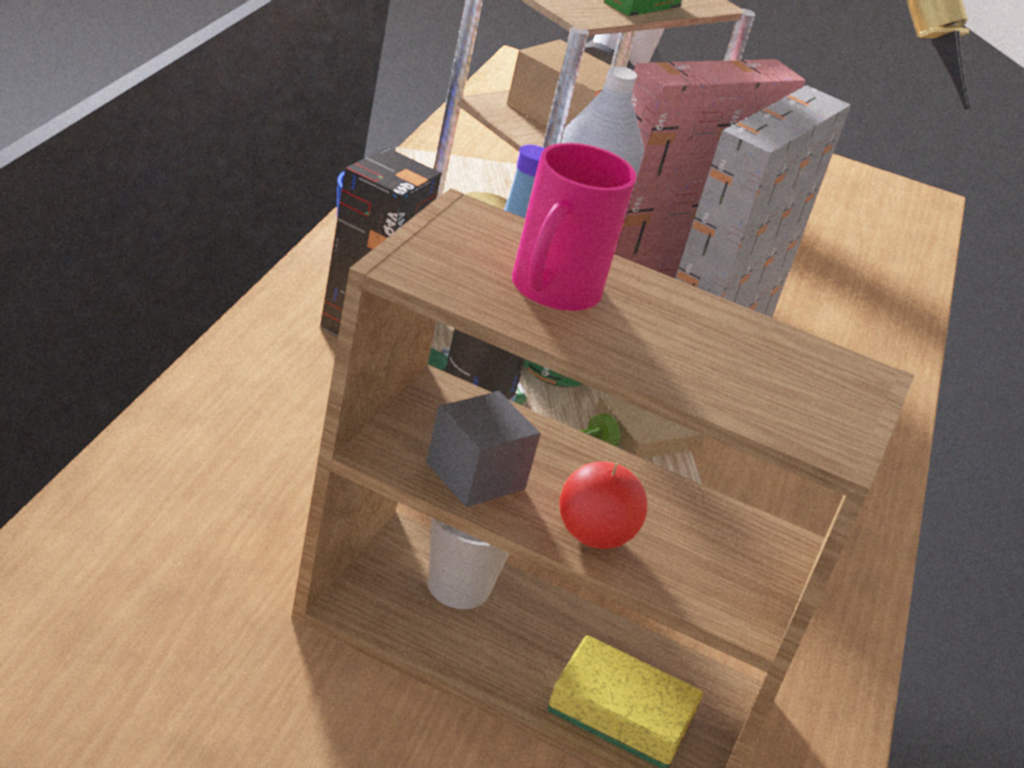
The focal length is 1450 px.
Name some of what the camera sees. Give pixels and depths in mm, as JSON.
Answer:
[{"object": "mug", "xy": [572, 226], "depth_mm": 990}, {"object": "sponge", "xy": [625, 702], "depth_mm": 1147}]

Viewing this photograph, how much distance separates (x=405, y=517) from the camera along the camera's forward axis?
4.338 ft

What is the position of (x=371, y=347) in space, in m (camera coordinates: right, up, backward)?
(-0.105, 0.027, -1.085)

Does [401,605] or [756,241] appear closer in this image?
[401,605]

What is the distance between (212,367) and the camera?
4.809ft

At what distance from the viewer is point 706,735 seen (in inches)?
46.47

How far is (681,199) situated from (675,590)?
681 millimetres

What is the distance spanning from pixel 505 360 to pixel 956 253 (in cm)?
90.9

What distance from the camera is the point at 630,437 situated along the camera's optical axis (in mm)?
1485

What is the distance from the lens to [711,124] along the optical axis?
5.215 ft

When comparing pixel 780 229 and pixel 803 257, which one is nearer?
pixel 780 229

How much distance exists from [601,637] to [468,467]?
257mm

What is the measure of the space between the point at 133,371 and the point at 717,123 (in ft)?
2.712

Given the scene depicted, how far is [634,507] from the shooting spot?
105.3 cm

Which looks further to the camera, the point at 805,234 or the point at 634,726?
the point at 805,234

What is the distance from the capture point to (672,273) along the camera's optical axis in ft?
5.593

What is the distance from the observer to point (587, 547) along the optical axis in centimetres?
108.2

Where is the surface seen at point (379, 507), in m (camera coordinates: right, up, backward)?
(-0.116, -0.108, -1.273)
